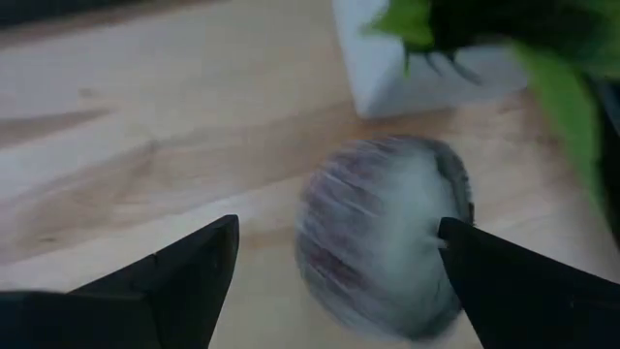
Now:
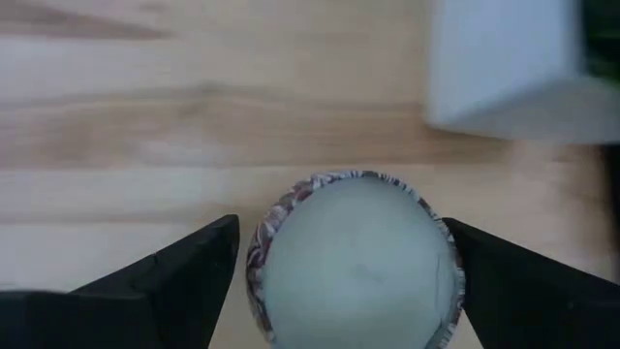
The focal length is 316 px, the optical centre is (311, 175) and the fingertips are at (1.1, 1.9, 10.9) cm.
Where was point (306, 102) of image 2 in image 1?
[245, 130]
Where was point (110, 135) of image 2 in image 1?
[78, 211]
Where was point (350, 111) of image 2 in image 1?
[288, 126]
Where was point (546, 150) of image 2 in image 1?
[489, 105]
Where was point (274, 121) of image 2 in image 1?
[221, 156]
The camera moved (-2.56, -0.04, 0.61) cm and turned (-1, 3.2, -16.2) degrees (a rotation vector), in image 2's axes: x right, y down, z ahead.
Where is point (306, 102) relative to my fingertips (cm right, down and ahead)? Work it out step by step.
Match in image 1: (245, 130)
Lens distortion: small
With the camera's turn undone = (245, 130) rotated by (1, -3.2, 16.2) degrees = (243, 104)
Parallax in x = 243 - 306 = -63 px
Pixels from centre = 243 - 311 = -68 px
Depth = (focal length * move right - pixels from centre * move ahead) / parallax = (316 * (-2.56) - (-68) * 0.61) / (-63) = (-808.96 - (-41.48)) / (-63) = -767.48 / (-63) = 12.2 cm
Right of the camera = (x - centre x) * depth / focal length = (306 - 311) * 12.2 / 316 = -0.2 cm
Down from the camera = (y - centre y) * depth / focal length = (102 - 175) * 12.2 / 316 = -2.8 cm
From the fingertips = (right, down, depth) - fingertips = (-0.2, -2.8, 12.2) - (1.1, 1.9, 10.9) = (-1.3, -4.7, 1.3) cm
Is that point where the fingertips would close? no
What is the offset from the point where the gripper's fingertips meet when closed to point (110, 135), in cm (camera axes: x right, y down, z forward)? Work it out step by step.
Match in image 1: (78, 211)
Lens distortion: small
With the camera's turn undone = (78, 211) rotated by (1, -3.2, 16.2) degrees = (50, 135)
Parallax in x = 50 - 110 = -60 px
Pixels from centre = 50 - 311 = -261 px
Depth = (focal length * move right - pixels from centre * move ahead) / parallax = (316 * (-2.56) - (-261) * 0.61) / (-60) = (-808.96 - (-159.21)) / (-60) = -649.75 / (-60) = 10.8 cm
Right of the camera = (x - centre x) * depth / focal length = (110 - 311) * 10.8 / 316 = -6.9 cm
Down from the camera = (y - centre y) * depth / focal length = (135 - 175) * 10.8 / 316 = -1.4 cm
From the fingertips = (right, down, depth) - fingertips = (-6.9, -1.4, 10.8) - (1.1, 1.9, 10.9) = (-8.0, -3.3, -0.1) cm
Is that point where the fingertips would close? no
